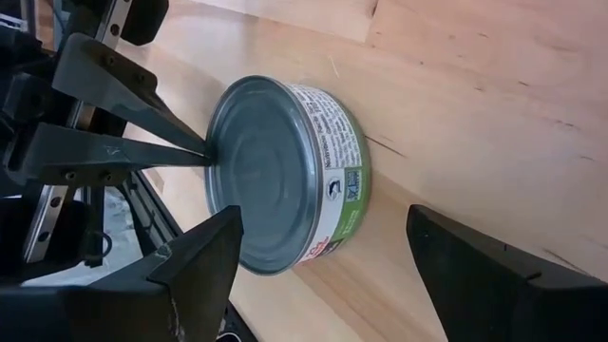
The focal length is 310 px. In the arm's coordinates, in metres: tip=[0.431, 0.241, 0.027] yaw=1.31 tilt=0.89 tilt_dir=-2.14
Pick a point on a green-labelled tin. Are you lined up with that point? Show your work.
Green-labelled tin: at (290, 172)
Where the gripper would land, going straight down: (382, 208)
Error right in the image ≈ -0.018 m
Error up in the image ≈ 0.017 m
Image right, in the arm's axes = (cos(yaw), sin(yaw)) = (cos(1.31), sin(1.31)) = (0.258, 0.966)
Image up, in the arm's axes = (-sin(yaw), cos(yaw)) = (-0.966, 0.258)
Move = error right · image right + error up · image up = -0.018 · (0.258, 0.966) + 0.017 · (-0.966, 0.258) = (-0.021, -0.013) m
New position = tip + move = (0.431, 0.241) + (-0.021, -0.013) = (0.410, 0.228) m
Distance to move = √((-0.021)² + (-0.013)²) = 0.025 m
Lined up (within 0.02 m)? 0.025 ≥ 0.02, so no
